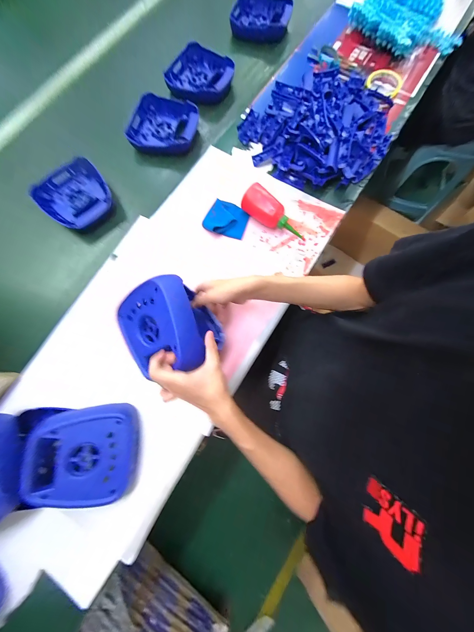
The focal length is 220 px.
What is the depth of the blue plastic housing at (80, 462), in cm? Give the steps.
Edge pixels: (21, 459), (138, 459)
Actual size ≈ 21.0 cm
Size in the image = 138 − 21 = 117 px
Depth = focal length × actual size ÷ size in the image = 220 × 21.0 ÷ 117 = 39.5 cm
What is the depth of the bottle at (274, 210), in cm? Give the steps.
Edge pixels: (247, 189), (304, 240)
Actual size ≈ 17.9 cm
Size in the image = √((304 − 247)² + (240 − 189)²) = 76 px
Depth = focal length × actual size ÷ size in the image = 220 × 17.9 ÷ 76 = 51.8 cm
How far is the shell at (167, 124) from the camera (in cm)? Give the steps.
Edge pixels: (126, 127), (197, 127)
Actual size ≈ 19.4 cm
Size in the image = 197 − 126 = 71 px
Depth = focal length × actual size ÷ size in the image = 220 × 19.4 ÷ 71 = 60.1 cm
